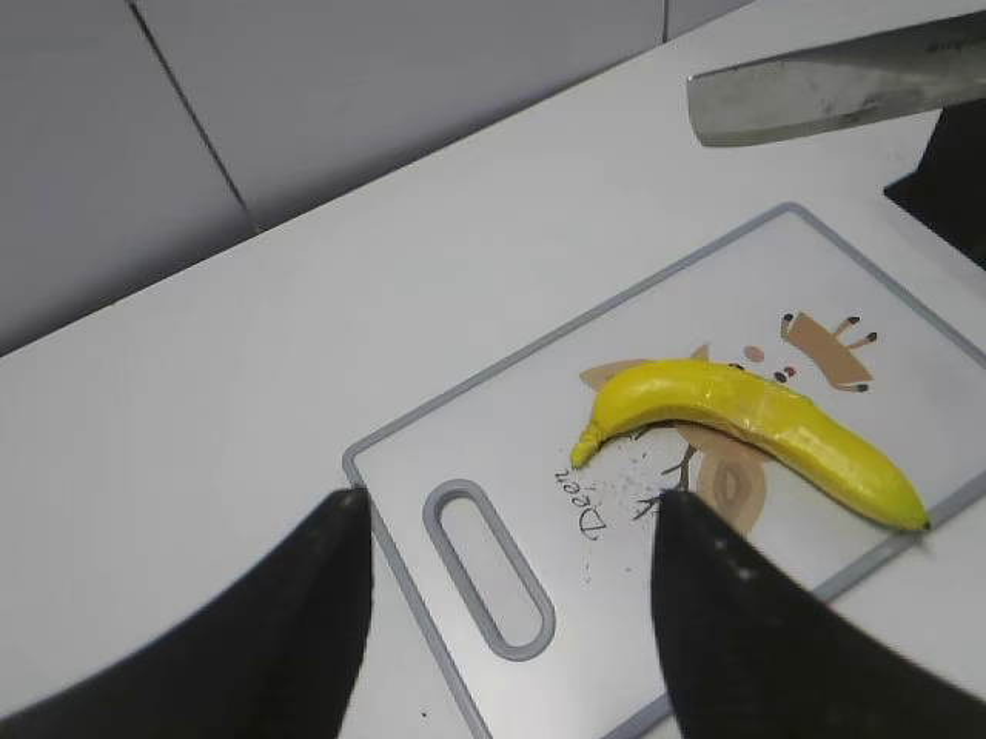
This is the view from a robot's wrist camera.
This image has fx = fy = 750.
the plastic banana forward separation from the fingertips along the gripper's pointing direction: 0.295 meters
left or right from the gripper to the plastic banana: right
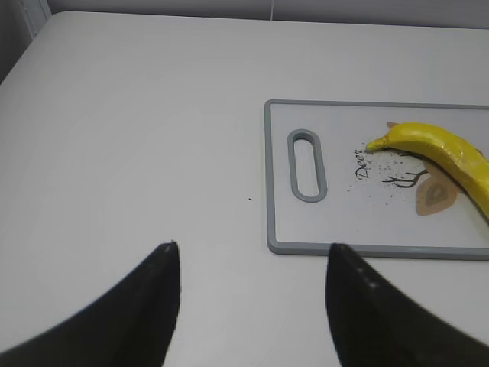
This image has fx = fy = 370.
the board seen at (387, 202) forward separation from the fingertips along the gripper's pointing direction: 0.271 meters
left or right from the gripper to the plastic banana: right
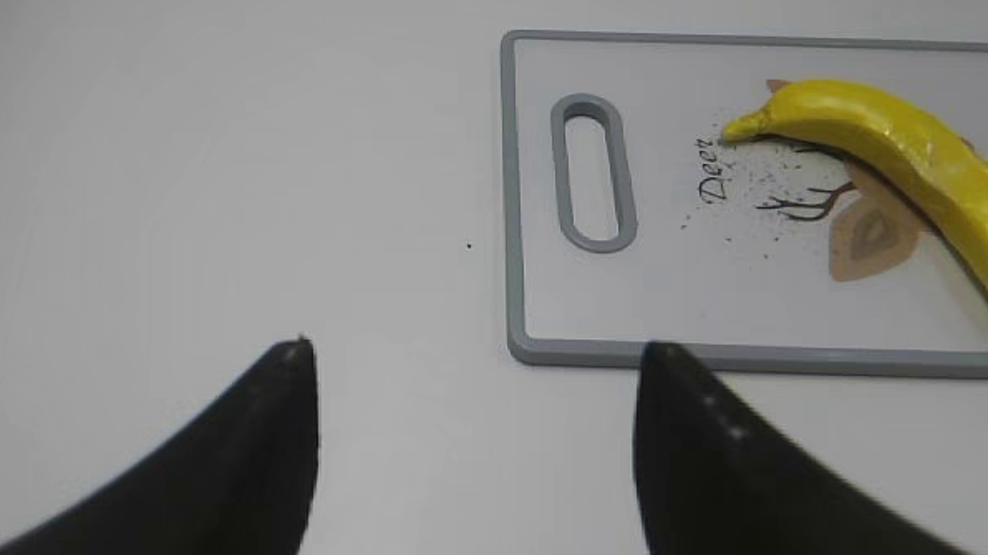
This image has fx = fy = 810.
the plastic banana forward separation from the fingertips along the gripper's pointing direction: 0.317 meters
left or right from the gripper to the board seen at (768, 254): right
